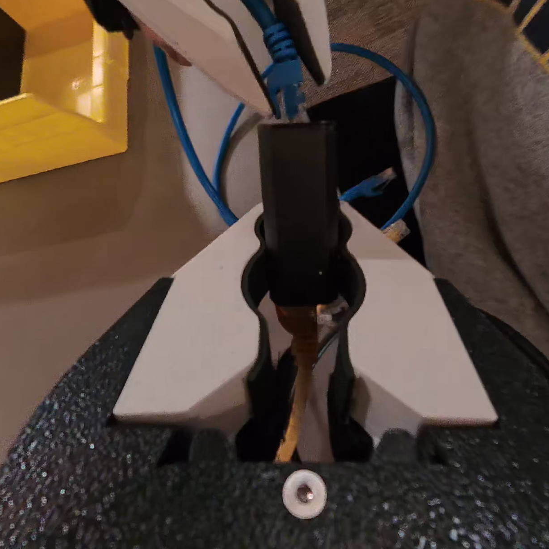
deeper object, point (11, 127) vs the small black switch @ (296, 194): point (11, 127)
the tan table @ (9, 301) / the blue plug @ (285, 82) distance (cm): 35
measured depth of the blue plug @ (285, 82) (cm): 11
the tan table @ (9, 301) depth (from camera) (cm): 35
depth of point (525, 334) (cm): 24
